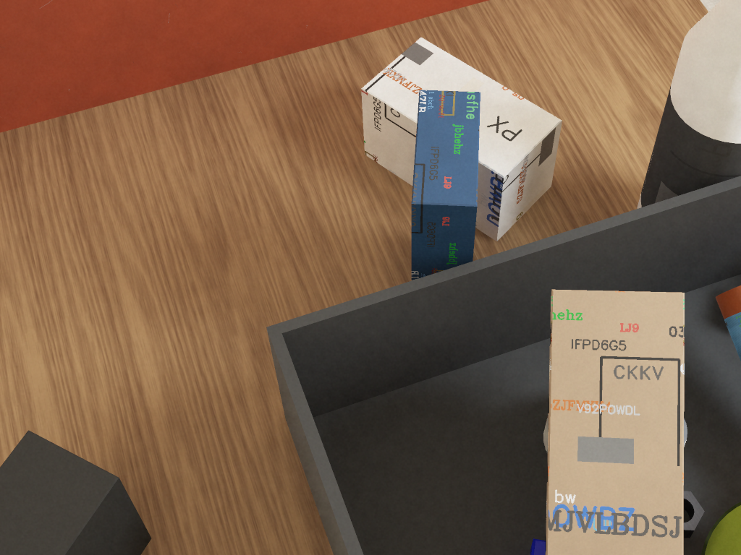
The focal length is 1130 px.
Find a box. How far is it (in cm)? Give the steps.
Location: (444, 181)
Endpoints: (442, 270), (447, 91)
Span in pixels = sqrt((447 - 442)**2 + (270 - 91)**2) = 179 px
Actual span ~ 11.0 cm
Distance = focal length * actual span / span in pixels = 1130 * 11.0 / 179 = 69.4 cm
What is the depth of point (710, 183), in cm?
72.3
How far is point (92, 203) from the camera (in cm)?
86.8
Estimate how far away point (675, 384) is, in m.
0.597
